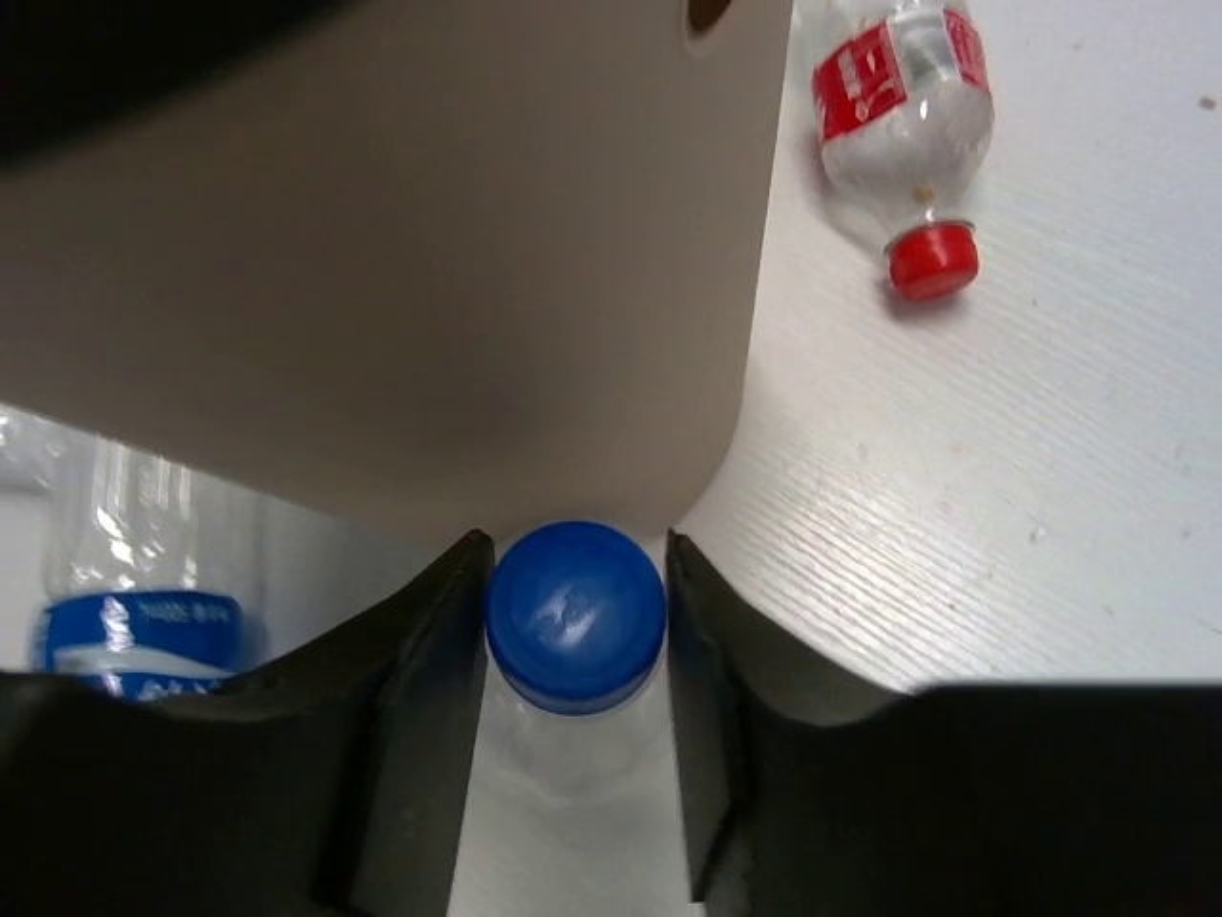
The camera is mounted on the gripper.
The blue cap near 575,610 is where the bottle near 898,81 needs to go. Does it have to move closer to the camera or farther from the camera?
closer
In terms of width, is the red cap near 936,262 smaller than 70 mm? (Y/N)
Y
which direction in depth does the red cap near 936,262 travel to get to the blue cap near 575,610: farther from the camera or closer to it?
closer
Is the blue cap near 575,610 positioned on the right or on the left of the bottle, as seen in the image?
left
